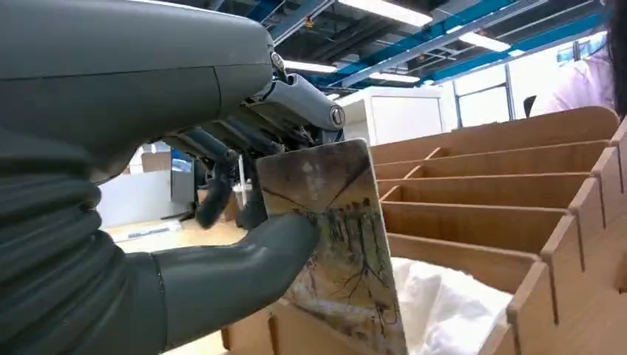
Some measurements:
Of the white packet at <451, 310> and the spot at <544, 201>, which is a longer way from the camera?
A) the white packet at <451, 310>
B) the spot at <544, 201>
B)
As seen in the photo, which lies farther from the camera: the spot at <530, 303> or the spot at <608, 223>?
A) the spot at <608, 223>
B) the spot at <530, 303>
A)
Tell me how far into the scene the spot at <600, 218> sits, measured from the camera.
A) 9.5 in
B) 6.6 in
C) 13.7 in
D) 4.6 in
D)
